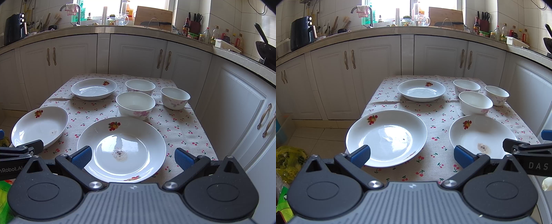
> Is the surface at (210, 128) nearer the camera than the surface at (243, 111), or is it the reverse?
surface at (243, 111)
> Depth reading at the surface at (50, 128), in cm? Digits only.
29.9
> Let me know the depth of the surface at (222, 104). Measure in cm. Digits only.
70.0
